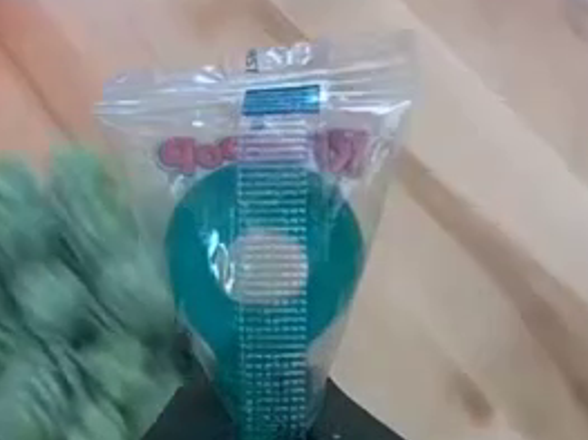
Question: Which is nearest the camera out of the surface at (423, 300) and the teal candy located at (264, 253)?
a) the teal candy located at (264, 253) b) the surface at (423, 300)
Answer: a

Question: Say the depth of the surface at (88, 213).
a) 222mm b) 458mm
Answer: a

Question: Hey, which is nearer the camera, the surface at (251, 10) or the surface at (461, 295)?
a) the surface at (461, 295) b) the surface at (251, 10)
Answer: a

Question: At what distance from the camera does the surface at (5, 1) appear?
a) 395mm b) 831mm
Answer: a

